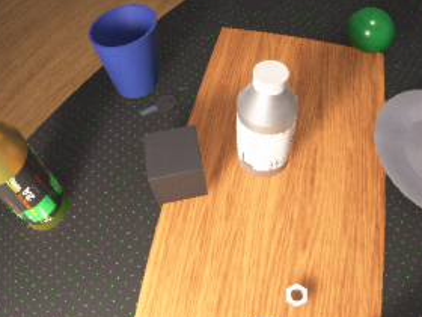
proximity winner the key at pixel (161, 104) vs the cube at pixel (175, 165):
The cube
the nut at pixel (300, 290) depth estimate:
34.7 centimetres
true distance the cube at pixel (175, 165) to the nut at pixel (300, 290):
16.7 centimetres
